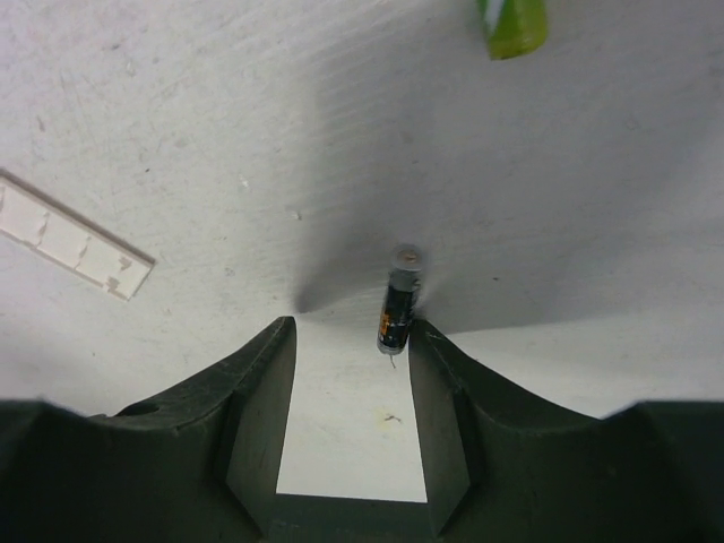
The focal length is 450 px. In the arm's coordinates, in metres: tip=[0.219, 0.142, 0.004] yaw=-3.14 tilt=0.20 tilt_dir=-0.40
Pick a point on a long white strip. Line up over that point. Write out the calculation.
Long white strip: pixel (59, 236)
Spot straight below the gripper: (352, 318)
Error right in the picture ≈ -0.101 m
Error up in the picture ≈ 0.020 m
Picture right, in the arm's axes = (cos(yaw), sin(yaw)) = (cos(-3.14), sin(-3.14)) = (-1.000, -0.002)
Picture up, in the arm's axes = (-sin(yaw), cos(yaw)) = (0.002, -1.000)
Move = error right · picture right + error up · picture up = -0.101 · (-1.000, -0.002) + 0.020 · (0.002, -1.000) = (0.101, -0.020) m
Target = tip + move = (0.219, 0.142) + (0.101, -0.020) = (0.320, 0.122) m
Length of the move = √(0.101² + (-0.020)²) = 0.103 m
Lined up before the move (within 0.02 m)? 0.103 ≥ 0.02, so no
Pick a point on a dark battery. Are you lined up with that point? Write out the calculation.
Dark battery: pixel (405, 266)
Spot straight below the gripper: (352, 318)
Error right in the picture ≈ 0.015 m
Error up in the picture ≈ 0.029 m
Picture right, in the arm's axes = (cos(yaw), sin(yaw)) = (cos(-3.14), sin(-3.14)) = (-1.000, -0.002)
Picture up, in the arm's axes = (-sin(yaw), cos(yaw)) = (0.002, -1.000)
Move = error right · picture right + error up · picture up = 0.015 · (-1.000, -0.002) + 0.029 · (0.002, -1.000) = (-0.015, -0.029) m
Target = tip + move = (0.219, 0.142) + (-0.015, -0.029) = (0.204, 0.113) m
Length of the move = √((-0.015)² + (-0.029)²) = 0.033 m
Lined up (within 0.02 m)? 0.033 ≥ 0.02, so no
